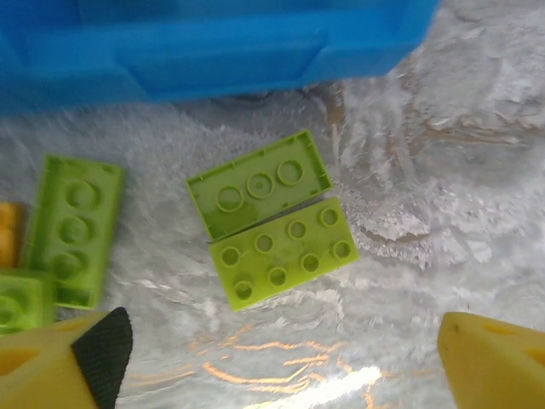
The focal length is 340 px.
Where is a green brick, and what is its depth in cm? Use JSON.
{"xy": [283, 253], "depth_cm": 15.2}
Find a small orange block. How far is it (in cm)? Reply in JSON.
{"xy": [12, 212], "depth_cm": 14.6}
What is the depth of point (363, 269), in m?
0.18
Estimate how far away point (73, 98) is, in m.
0.13
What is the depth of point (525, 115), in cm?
19.7
